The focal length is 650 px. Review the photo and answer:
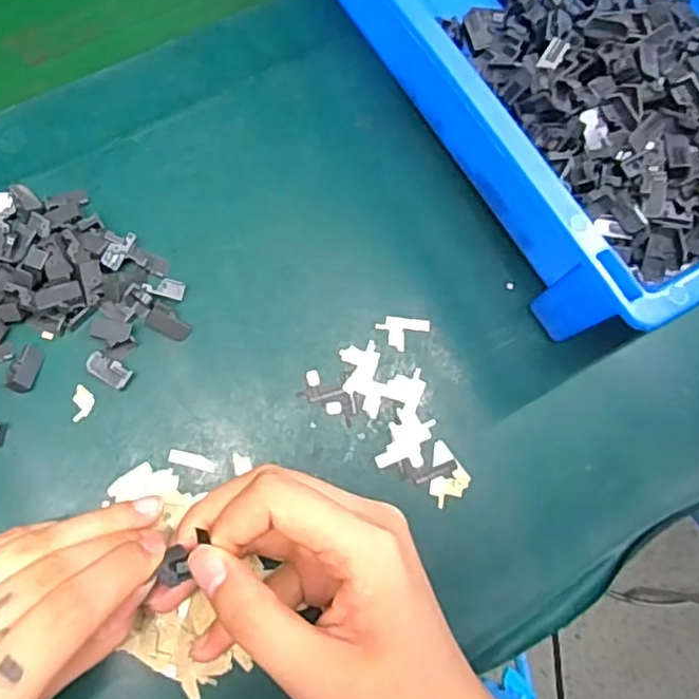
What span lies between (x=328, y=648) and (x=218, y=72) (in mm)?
292

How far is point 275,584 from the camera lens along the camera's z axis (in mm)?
282

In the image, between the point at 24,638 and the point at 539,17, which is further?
the point at 539,17

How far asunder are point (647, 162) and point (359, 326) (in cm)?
16.8

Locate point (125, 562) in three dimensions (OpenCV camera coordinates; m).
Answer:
(-0.078, 0.072, 0.226)

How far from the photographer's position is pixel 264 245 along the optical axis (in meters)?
0.34

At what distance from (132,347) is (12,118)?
0.15 m

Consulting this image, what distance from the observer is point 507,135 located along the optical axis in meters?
0.31

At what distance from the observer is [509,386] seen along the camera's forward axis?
350 mm

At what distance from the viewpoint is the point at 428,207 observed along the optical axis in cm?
36.0

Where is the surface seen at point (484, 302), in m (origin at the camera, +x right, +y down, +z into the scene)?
(0.068, -0.027, 0.358)

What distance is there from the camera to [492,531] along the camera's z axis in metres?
0.33

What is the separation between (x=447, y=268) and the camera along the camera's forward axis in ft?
1.17

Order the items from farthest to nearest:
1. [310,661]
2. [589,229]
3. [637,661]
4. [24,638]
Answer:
[637,661]
[589,229]
[310,661]
[24,638]

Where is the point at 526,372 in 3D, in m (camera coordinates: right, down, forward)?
(0.086, 0.009, 0.353)

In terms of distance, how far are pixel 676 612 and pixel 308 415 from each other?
956 millimetres

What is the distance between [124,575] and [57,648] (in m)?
0.03

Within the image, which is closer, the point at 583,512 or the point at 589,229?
the point at 589,229

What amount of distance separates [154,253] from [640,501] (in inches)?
10.39

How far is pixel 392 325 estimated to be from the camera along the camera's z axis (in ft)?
1.12

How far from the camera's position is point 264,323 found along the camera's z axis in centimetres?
33.0

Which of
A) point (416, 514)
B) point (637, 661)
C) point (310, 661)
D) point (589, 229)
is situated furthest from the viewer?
point (637, 661)

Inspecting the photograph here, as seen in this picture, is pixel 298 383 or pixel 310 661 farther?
pixel 298 383
